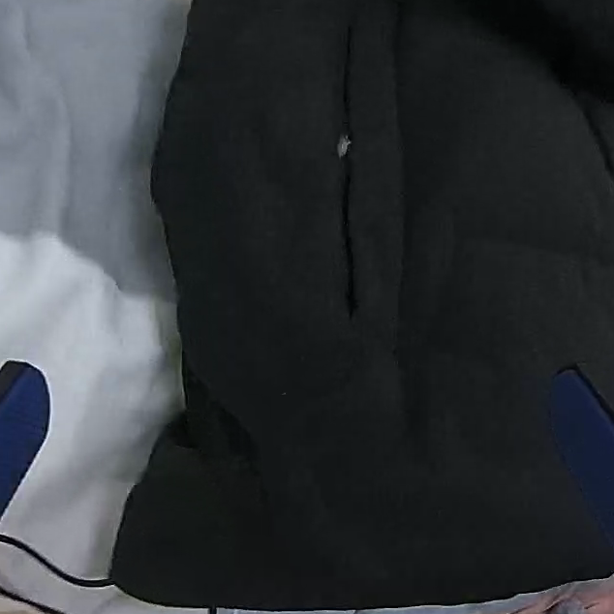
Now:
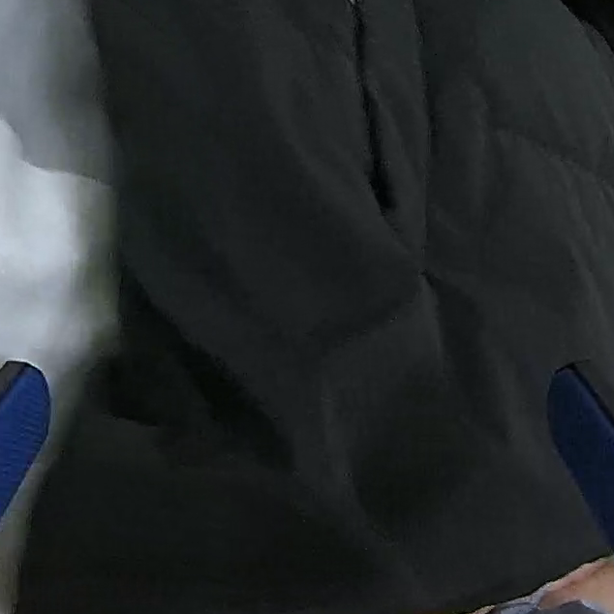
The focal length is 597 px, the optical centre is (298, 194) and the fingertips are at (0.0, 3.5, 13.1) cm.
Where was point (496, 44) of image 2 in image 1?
[478, 159]
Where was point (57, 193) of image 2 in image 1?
[142, 310]
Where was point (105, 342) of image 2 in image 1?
[177, 404]
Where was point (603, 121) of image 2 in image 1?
[587, 204]
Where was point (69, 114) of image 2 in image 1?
[148, 257]
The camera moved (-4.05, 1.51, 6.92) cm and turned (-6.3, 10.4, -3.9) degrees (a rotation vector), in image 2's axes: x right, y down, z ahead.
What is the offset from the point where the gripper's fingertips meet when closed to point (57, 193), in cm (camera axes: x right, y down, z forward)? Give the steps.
Same point in image 1: (142, 310)
Lens distortion: too large to triangulate
Estimated depth ≈ 12.5 cm
Right of the camera ≈ -5.3 cm
Down from the camera ≈ 0.0 cm
Offset = (right, down, depth) - fingertips = (-5.3, 0.0, 12.5) - (0.0, 3.5, 13.1) = (-5.3, -3.5, -0.6) cm
Between the fingers? no
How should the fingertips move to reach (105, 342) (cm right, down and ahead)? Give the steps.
Same point in image 1: (177, 404)
Lens distortion: large, but it mostly cancels out here
With the camera's turn undone = (177, 404) rotated by (6.3, -10.4, 3.9) degrees = (52, 330)
Disparity in x = 52 - 105 = -53 px
Pixels from centre = 52 - 298 = -246 px
Depth = (focal length · move right - pixels from centre · move ahead) / disparity = (597 · (-4.05) - (-246) · 6.92) / (-53) = (-2417.85 - (-1702.32)) / (-53) = -715.53 / (-53) = 13.5 cm
Right of the camera ≈ -4.7 cm
Down from the camera ≈ 3.6 cm
Offset = (right, down, depth) - fingertips = (-4.7, 3.6, 13.5) - (0.0, 3.5, 13.1) = (-4.7, 0.1, 0.4) cm
Between the fingers? maybe
